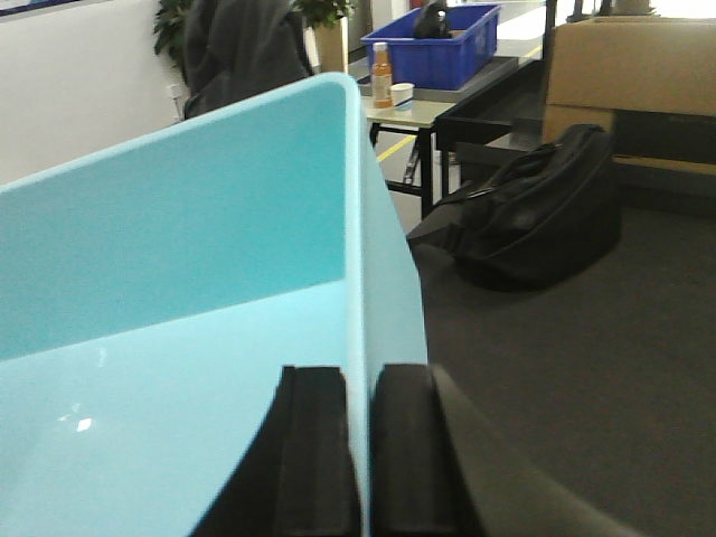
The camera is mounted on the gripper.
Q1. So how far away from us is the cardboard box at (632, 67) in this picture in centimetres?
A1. about 93.8 centimeters

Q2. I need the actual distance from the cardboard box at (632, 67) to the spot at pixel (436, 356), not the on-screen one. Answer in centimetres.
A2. about 61.3 centimeters

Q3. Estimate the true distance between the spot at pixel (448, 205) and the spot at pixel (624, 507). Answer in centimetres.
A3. about 55.4 centimeters

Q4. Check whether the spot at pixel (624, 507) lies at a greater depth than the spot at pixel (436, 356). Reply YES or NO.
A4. NO

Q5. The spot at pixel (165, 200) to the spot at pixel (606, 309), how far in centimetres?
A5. about 65.5 centimeters

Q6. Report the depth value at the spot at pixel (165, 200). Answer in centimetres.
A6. about 25.7 centimeters

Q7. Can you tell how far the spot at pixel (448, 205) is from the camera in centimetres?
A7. about 96.0 centimeters

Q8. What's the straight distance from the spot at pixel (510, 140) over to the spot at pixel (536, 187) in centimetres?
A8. about 38.8 centimeters

